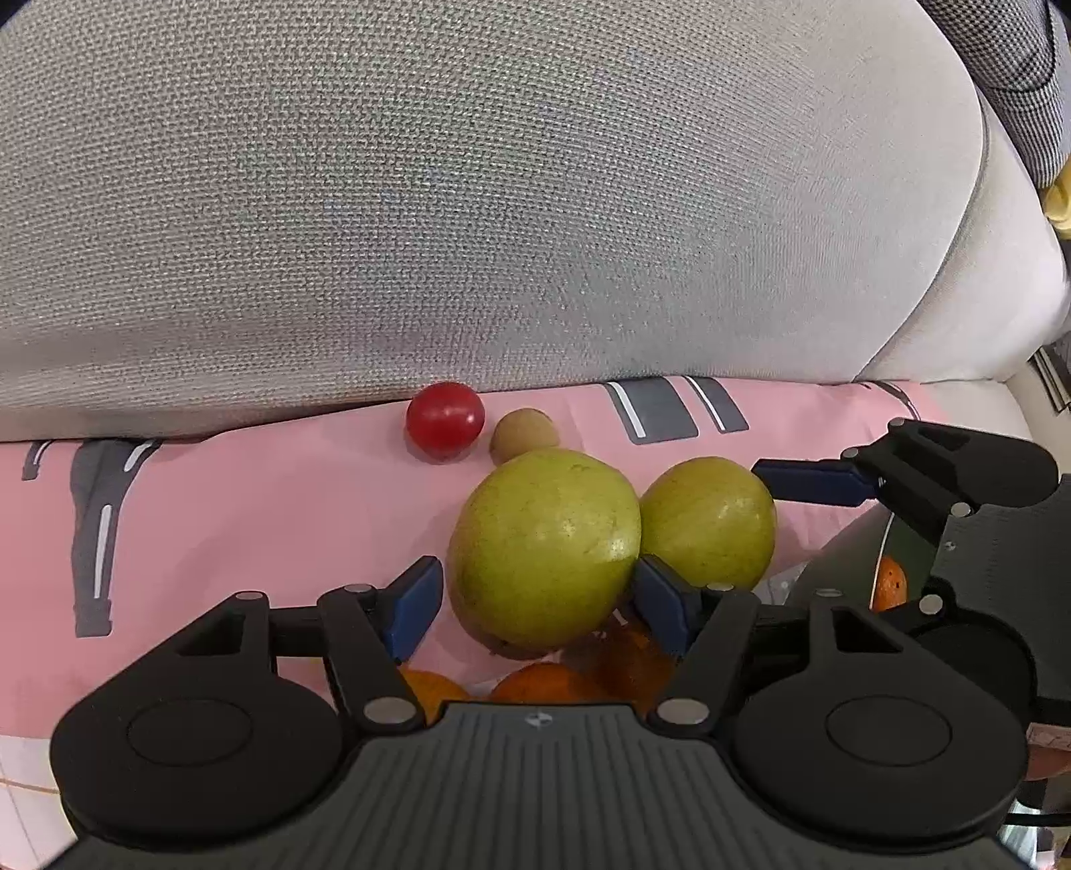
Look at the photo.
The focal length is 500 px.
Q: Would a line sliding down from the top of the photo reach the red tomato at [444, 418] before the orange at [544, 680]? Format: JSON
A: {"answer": "yes"}
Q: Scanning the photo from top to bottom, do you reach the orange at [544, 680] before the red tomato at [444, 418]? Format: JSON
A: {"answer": "no"}
